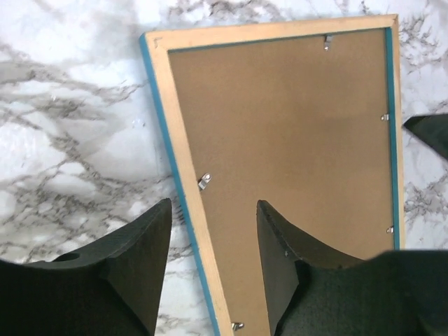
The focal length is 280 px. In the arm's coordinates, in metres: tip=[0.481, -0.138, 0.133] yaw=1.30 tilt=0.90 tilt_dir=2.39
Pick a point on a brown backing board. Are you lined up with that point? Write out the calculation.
Brown backing board: at (287, 131)
Going straight down, the gripper lands at: (155, 180)
Error right in the picture ≈ 0.142 m
Error up in the picture ≈ 0.046 m
Picture right, in the arm's axes = (cos(yaw), sin(yaw)) = (cos(1.30), sin(1.30)) = (0.267, 0.964)
Picture up, in the arm's axes = (-sin(yaw), cos(yaw)) = (-0.964, 0.267)
Move = error right * picture right + error up * picture up = 0.142 * (0.267, 0.964) + 0.046 * (-0.964, 0.267) = (-0.006, 0.149) m
New position = tip + move = (0.481, -0.138) + (-0.006, 0.149) = (0.475, 0.011) m
Length of the move = sqrt((-0.006)^2 + 0.149^2) = 0.149 m
Lined up (within 0.02 m)? 0.149 >= 0.02, so no
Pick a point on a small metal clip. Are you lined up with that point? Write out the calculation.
Small metal clip: at (329, 38)
Going straight down, the gripper lands at: (155, 180)
Error right in the picture ≈ 0.199 m
Error up in the picture ≈ 0.153 m
Picture right, in the arm's axes = (cos(yaw), sin(yaw)) = (cos(1.30), sin(1.30)) = (0.267, 0.964)
Picture up, in the arm's axes = (-sin(yaw), cos(yaw)) = (-0.964, 0.267)
Move = error right * picture right + error up * picture up = 0.199 * (0.267, 0.964) + 0.153 * (-0.964, 0.267) = (-0.094, 0.233) m
New position = tip + move = (0.481, -0.138) + (-0.094, 0.233) = (0.387, 0.095) m
Length of the move = sqrt((-0.094)^2 + 0.233^2) = 0.251 m
Lined up (within 0.02 m)? 0.251 >= 0.02, so no
